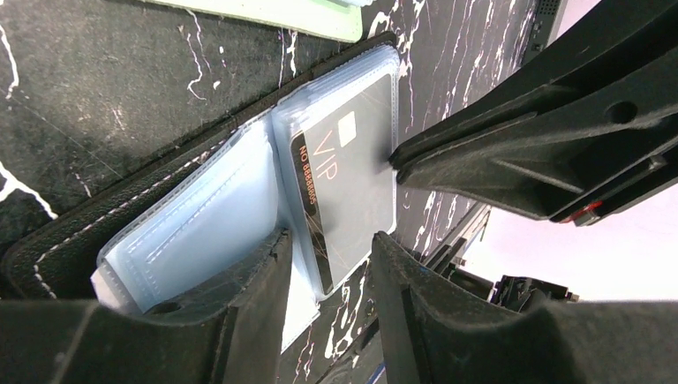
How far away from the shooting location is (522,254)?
72.3cm

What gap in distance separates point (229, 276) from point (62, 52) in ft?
0.19

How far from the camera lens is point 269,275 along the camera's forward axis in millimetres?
103

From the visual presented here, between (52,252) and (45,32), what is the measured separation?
4.3 centimetres

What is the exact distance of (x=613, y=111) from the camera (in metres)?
0.13

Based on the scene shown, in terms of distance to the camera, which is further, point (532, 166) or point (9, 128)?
point (532, 166)

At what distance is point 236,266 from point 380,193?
0.286 feet

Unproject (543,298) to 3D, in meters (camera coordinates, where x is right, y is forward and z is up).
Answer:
(0.227, 0.423, -0.119)

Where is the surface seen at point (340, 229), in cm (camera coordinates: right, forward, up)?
(0.0, 15.7, -1.5)

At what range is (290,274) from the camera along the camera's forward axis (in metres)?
0.14

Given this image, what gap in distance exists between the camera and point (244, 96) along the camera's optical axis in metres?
0.11

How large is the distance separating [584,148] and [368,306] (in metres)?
0.18

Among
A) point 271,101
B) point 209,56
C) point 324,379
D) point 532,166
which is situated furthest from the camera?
point 324,379

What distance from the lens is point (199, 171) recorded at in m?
0.10

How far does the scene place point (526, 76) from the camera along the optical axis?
15.0cm

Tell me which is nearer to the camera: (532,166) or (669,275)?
(532,166)

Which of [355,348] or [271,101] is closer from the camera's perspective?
[271,101]

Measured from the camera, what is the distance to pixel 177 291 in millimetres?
98

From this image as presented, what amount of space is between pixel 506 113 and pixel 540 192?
1.93 inches

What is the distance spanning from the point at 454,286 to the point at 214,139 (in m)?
0.07

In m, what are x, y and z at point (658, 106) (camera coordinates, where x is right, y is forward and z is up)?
(0.105, 0.125, 0.028)

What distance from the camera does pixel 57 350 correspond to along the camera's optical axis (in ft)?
0.10

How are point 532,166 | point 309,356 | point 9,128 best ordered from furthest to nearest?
1. point 309,356
2. point 532,166
3. point 9,128
